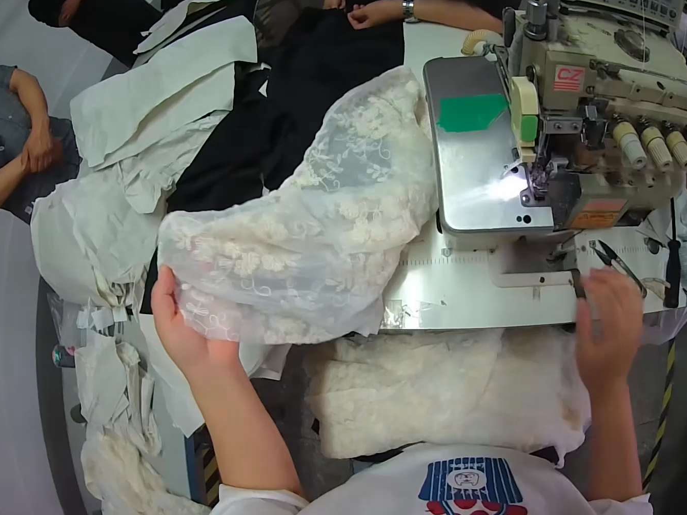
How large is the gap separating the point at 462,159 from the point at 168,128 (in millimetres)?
507

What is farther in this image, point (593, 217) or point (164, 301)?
point (593, 217)

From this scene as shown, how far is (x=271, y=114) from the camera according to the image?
45.0 centimetres

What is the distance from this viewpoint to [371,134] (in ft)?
1.15

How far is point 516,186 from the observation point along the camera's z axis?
0.26 metres

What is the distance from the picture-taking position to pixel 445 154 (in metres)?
0.29

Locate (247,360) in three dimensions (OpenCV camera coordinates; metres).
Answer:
(-0.133, 0.145, 0.411)

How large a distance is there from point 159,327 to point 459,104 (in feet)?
1.19

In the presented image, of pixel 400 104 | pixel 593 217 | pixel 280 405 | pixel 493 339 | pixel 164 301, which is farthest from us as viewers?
pixel 280 405

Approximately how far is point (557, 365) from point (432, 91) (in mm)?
409

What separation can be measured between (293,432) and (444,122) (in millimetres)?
1252

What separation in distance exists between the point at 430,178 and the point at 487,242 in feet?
0.35

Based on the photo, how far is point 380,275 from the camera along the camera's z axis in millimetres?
322

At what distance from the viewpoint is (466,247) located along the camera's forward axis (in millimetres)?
352

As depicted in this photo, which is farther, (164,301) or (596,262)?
(596,262)

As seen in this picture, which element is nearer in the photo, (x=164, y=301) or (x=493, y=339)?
(x=164, y=301)

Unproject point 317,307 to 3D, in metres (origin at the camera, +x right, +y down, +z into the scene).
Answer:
(-0.024, 0.046, 0.285)

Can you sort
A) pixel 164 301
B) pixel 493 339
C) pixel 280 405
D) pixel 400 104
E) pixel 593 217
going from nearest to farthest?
pixel 164 301 < pixel 593 217 < pixel 400 104 < pixel 493 339 < pixel 280 405

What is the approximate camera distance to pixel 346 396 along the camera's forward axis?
1.374 ft

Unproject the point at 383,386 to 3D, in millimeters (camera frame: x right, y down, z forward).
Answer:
(57, 180, 413)

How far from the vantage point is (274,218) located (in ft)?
0.86

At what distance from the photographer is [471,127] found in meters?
0.28

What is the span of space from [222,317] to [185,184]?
11.57 inches
